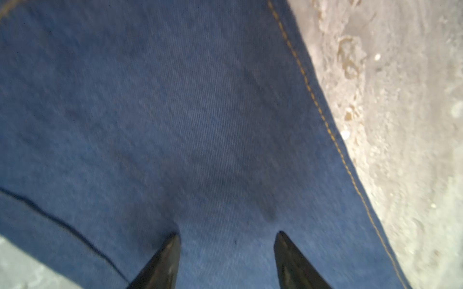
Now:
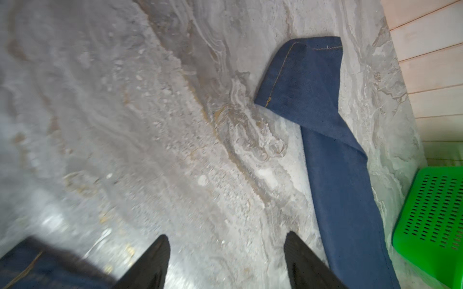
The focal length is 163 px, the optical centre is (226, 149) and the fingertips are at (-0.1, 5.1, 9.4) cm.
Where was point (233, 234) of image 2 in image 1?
[447, 201]
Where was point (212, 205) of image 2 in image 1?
[448, 150]
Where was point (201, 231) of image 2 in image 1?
[421, 180]
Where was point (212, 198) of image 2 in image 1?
[453, 140]
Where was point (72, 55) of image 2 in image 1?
out of view
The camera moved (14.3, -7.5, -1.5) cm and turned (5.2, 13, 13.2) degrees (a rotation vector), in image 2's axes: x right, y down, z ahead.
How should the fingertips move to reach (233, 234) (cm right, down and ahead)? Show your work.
Match in image 1: (447, 201)
Lens distortion: small
Corrected for the turn = (447, 201) rotated by (-5.2, -13, -13.2) degrees = (374, 166)
Disparity in x = 374 - 233 = 141 px
Pixels from centre = 374 - 226 = 148 px
Depth = (focal length · move right - pixels from centre · move ahead) / disparity = (163 · 14.3 - 148 · (-1.5)) / 141 = (2330.9 - (-222)) / 141 = 2552.9 / 141 = 18.1 cm
Right of the camera ≈ 0.8 cm
Down from the camera ≈ 8.9 cm
Offset = (right, down, depth) - fingertips = (0.8, 8.9, 18.1) - (-0.1, 5.1, 9.4) = (0.9, 3.8, 8.7) cm
Would the fingertips close on that exact spot? no
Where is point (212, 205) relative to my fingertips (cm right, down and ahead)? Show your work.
Match in image 1: (448, 150)
Lens distortion: small
Corrected for the turn = (448, 150) rotated by (-5.2, -13, -13.2) degrees = (363, 127)
Disparity in x = 363 - 212 = 151 px
Pixels from centre = 363 - 226 = 137 px
Depth = (focal length · move right - pixels from centre · move ahead) / disparity = (163 · 14.3 - 137 · (-1.5)) / 151 = (2330.9 - (-205.5)) / 151 = 2536.4 / 151 = 16.8 cm
Right of the camera ≈ -1.5 cm
Down from the camera ≈ 5.4 cm
Offset = (right, down, depth) - fingertips = (-1.5, 5.4, 16.8) - (-0.1, 5.1, 9.4) = (-1.4, 0.3, 7.4) cm
Would the fingertips close on that exact spot? no
